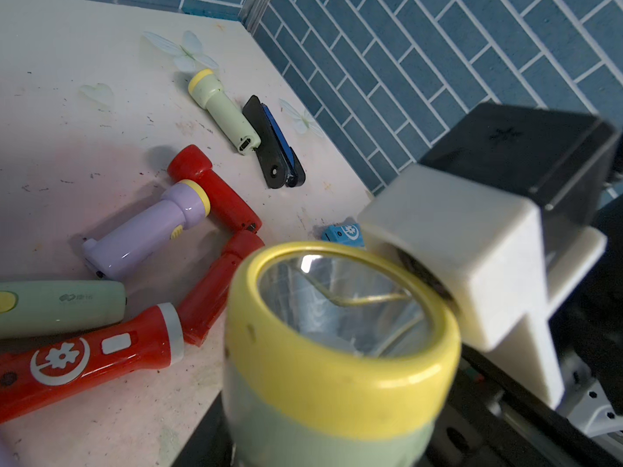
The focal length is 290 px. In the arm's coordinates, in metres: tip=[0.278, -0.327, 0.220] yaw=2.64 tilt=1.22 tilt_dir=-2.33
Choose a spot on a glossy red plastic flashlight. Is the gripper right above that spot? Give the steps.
Glossy red plastic flashlight: at (29, 380)
Where the gripper would land: (145, 436)
Error right in the picture ≈ -0.084 m
Error up in the picture ≈ 0.022 m
Picture right, in the arm's axes = (cos(yaw), sin(yaw)) = (cos(2.64), sin(2.64)) = (-0.877, 0.481)
Picture up, in the arm's axes = (-sin(yaw), cos(yaw)) = (-0.481, -0.877)
Move = error right × picture right + error up × picture up = -0.084 × (-0.877, 0.481) + 0.022 × (-0.481, -0.877) = (0.063, -0.060) m
Target = tip + move = (0.278, -0.327) + (0.063, -0.060) = (0.341, -0.387) m
Distance to move = √(0.063² + (-0.060)²) = 0.087 m
Lined up (within 0.02 m)? 0.087 ≥ 0.02, so no
